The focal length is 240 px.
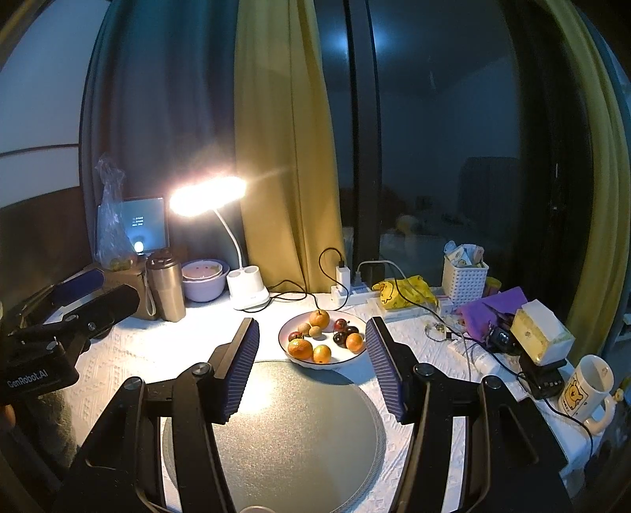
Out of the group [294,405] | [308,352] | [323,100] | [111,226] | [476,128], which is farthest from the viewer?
[476,128]

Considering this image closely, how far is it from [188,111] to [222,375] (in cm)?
68.5

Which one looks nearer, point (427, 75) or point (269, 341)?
point (269, 341)

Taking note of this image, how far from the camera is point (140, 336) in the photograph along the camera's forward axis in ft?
1.43

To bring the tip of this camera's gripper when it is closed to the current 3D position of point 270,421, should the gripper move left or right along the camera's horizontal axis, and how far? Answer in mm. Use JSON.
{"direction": "left", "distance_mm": 61}

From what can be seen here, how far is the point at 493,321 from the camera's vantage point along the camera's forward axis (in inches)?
15.29

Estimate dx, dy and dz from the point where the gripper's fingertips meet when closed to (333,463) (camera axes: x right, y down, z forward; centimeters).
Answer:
(2.4, 21.5, 8.9)

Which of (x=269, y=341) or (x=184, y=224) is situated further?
(x=184, y=224)

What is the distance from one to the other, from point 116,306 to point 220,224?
0.52 m

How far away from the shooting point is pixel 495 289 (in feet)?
1.58

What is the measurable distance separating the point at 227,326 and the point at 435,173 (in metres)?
0.69

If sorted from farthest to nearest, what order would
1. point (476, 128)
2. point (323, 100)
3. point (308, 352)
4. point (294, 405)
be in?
point (476, 128) → point (323, 100) → point (308, 352) → point (294, 405)

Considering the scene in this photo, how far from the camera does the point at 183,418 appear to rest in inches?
1.98

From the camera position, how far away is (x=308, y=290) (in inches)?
26.34

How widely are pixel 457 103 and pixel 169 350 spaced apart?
1.00 metres

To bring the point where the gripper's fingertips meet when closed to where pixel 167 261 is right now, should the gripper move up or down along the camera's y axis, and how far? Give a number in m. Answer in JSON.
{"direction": "up", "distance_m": 0.030}

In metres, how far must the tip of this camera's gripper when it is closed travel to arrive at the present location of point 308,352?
0.29

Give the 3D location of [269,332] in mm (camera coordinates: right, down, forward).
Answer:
(-93, 159, 499)

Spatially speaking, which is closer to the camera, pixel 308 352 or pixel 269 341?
pixel 308 352

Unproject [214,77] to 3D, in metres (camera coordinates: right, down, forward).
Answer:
(-0.259, -0.477, 0.475)

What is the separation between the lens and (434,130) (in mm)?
566

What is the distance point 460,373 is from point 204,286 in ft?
1.94

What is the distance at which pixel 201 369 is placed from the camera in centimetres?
7.4

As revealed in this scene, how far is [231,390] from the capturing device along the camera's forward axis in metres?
0.07

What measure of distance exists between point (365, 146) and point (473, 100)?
448 mm

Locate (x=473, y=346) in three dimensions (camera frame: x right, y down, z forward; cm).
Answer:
(29.7, 16.2, 35.4)

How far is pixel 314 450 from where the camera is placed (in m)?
0.24
